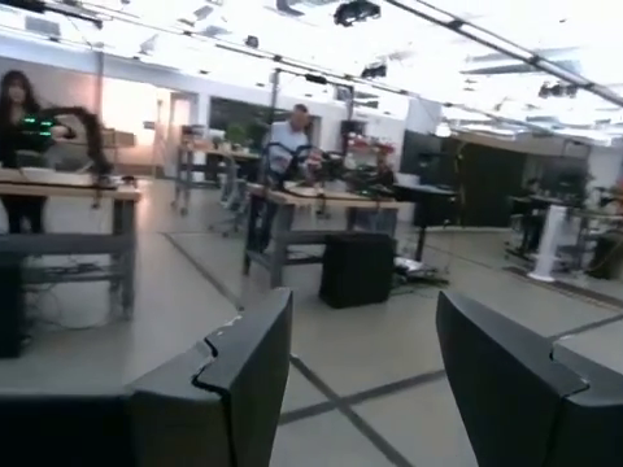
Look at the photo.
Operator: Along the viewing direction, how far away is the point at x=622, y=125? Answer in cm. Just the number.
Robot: 498.8
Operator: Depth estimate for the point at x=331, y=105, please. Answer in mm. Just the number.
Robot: 5262
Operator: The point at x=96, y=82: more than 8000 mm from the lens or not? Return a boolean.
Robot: False
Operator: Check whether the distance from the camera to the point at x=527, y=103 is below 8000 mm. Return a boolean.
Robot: True
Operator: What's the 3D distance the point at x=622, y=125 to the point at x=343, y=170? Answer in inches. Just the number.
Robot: 152.7
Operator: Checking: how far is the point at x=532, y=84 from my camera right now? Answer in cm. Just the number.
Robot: 510.7
